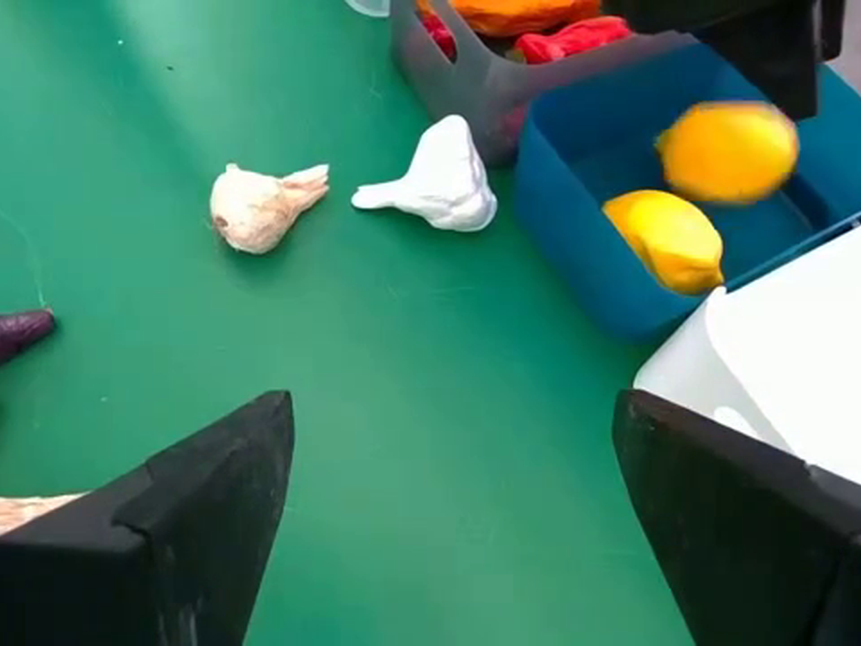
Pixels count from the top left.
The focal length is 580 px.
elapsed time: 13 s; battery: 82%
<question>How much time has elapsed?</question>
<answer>The elapsed time is 13 seconds.</answer>
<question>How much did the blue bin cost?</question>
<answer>I can't tell the price of the blue bin from the photo.</answer>
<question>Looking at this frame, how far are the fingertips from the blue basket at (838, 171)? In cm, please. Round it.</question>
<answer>35 centimeters.</answer>
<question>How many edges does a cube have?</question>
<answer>A cube has 12 edges.</answer>
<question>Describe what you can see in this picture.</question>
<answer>A green surface holds two garlic bulbs, one tan and one white, with part of a dark purple item at the left edge. At the upper right are a grey container with red and orange items, a blue bin with two yellow lemon-like fruits, and something white beside it. Dark gripper fingers reach in from the bottom corners, and another dark gripper-like part is at the top right.</answer>
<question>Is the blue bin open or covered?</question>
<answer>Open at the top</answer>
